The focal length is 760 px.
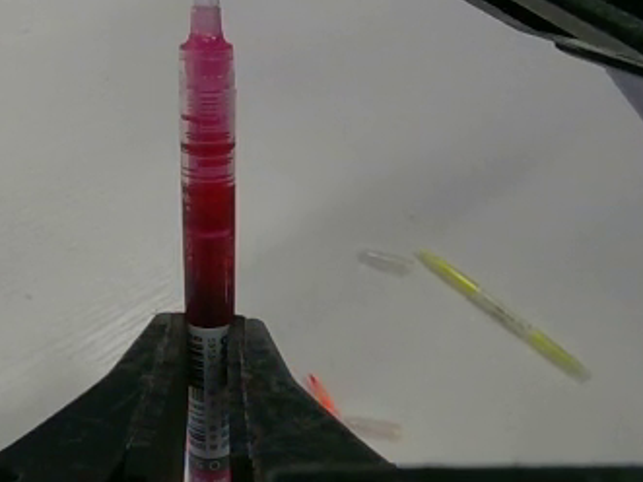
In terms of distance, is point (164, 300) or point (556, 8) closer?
point (556, 8)

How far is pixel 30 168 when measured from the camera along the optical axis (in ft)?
1.31

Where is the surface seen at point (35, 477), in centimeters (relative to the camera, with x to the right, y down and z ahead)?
(-2.8, 2.3, 7.1)

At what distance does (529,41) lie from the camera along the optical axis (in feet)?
2.16

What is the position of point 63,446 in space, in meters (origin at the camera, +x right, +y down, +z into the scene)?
(-0.029, 0.023, 0.082)

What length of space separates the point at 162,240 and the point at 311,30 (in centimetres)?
20.9

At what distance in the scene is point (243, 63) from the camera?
0.50 meters

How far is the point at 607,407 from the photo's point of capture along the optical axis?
1.748ft

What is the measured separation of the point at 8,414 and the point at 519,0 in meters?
0.31

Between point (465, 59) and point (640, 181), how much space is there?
0.18 m

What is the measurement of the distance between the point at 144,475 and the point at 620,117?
67.2cm

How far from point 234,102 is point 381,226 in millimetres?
372

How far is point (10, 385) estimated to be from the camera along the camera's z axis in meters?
0.35

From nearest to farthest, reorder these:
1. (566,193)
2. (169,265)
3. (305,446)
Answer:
(305,446) < (169,265) < (566,193)

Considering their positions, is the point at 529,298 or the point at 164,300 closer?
the point at 164,300

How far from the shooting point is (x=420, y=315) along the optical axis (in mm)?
488

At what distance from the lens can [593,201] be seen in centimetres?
61.3

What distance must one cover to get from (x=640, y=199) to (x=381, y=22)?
25.6cm

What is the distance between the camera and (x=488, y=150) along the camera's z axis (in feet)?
1.90

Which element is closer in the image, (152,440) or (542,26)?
(152,440)

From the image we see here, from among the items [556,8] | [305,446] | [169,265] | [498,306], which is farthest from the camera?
[498,306]

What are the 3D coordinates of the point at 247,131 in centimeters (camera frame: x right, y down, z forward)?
(-4.7, -6.9, 47.9)

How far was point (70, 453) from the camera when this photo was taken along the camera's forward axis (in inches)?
3.10
